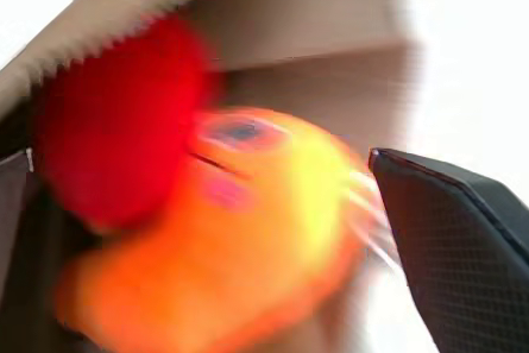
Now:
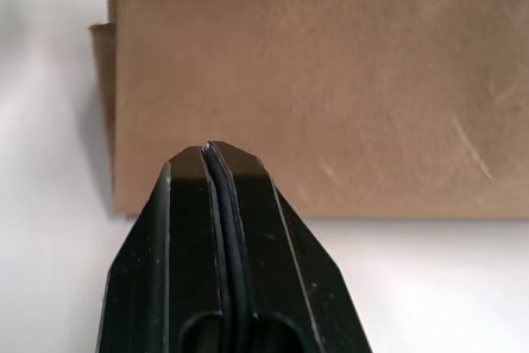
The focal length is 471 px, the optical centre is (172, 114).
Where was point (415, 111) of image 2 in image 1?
out of view
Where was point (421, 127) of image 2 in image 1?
out of view
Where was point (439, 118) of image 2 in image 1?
out of view
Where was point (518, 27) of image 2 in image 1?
out of view
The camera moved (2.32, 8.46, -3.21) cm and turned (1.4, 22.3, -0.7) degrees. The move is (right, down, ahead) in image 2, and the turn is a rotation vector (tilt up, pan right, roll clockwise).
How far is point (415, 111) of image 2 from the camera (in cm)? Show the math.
Same point in image 1: out of view, so can't triangulate
Depth by eye: about 11.3 cm
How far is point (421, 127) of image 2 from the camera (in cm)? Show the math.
Same point in image 1: out of view, so can't triangulate
Depth by eye: about 11.5 cm
